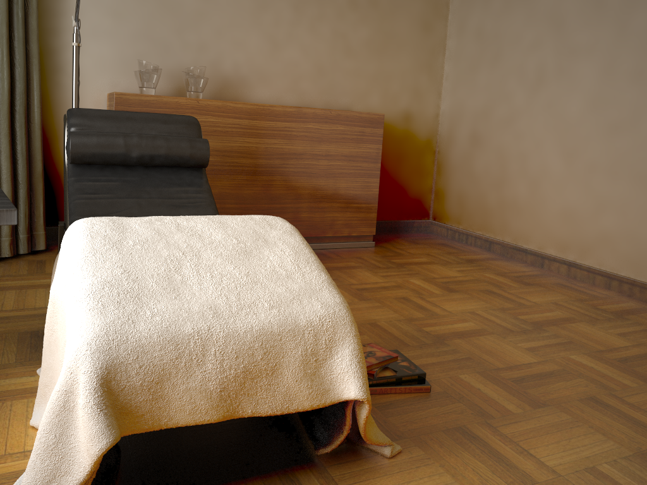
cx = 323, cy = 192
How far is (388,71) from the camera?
163 inches

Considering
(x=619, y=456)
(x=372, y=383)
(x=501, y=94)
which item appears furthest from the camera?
(x=501, y=94)

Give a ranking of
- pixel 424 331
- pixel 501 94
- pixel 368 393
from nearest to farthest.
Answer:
pixel 368 393
pixel 424 331
pixel 501 94

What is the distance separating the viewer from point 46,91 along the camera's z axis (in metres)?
3.18

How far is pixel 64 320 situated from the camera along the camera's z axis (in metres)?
1.27

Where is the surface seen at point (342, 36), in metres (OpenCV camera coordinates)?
(0.14, -1.10, 3.95)

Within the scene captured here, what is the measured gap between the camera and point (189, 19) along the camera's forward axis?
137 inches

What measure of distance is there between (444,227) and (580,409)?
8.89 ft

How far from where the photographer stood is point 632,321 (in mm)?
2533

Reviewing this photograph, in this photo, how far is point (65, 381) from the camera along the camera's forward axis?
1.05 m

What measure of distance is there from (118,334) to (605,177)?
2839 millimetres

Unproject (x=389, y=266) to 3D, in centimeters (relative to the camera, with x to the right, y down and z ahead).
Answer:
(39, 44, 326)

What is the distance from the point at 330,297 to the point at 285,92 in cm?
268

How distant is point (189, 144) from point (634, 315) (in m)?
2.19

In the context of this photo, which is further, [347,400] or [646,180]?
[646,180]

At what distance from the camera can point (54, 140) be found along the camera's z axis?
323 cm

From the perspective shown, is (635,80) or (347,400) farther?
(635,80)

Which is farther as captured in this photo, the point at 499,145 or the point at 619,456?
the point at 499,145

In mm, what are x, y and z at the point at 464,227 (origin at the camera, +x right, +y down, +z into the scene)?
(1047, 262, 4139)

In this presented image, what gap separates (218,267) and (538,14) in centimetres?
303

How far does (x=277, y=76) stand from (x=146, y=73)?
3.19 ft

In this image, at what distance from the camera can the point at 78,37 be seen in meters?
2.58

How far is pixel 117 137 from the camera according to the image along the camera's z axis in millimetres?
2269
